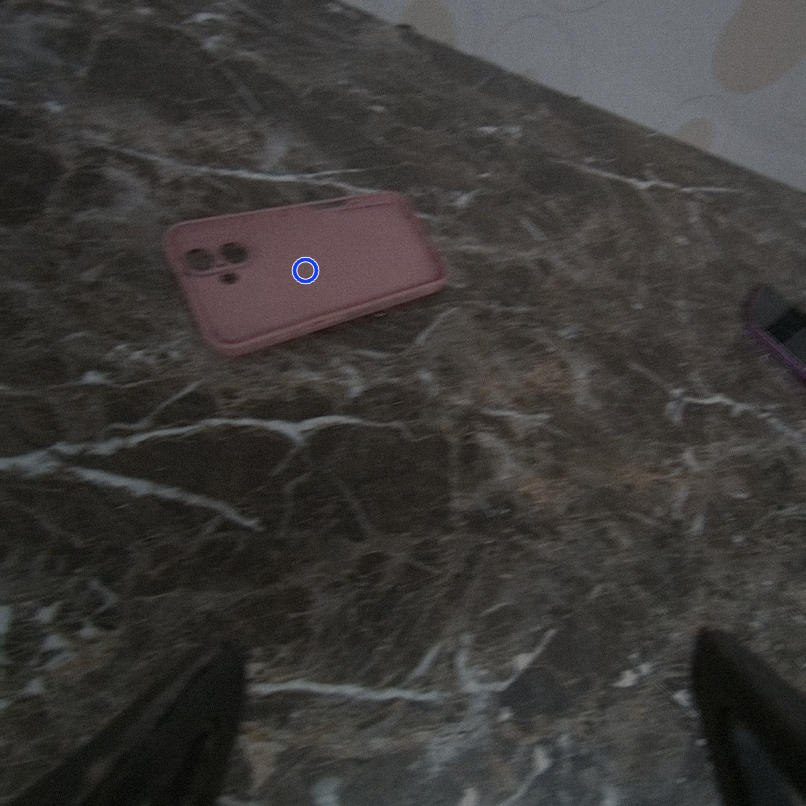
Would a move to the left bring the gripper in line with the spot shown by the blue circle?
Yes
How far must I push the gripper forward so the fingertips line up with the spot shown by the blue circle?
210 millimetres
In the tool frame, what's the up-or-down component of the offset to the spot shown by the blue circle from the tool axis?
34 millimetres up
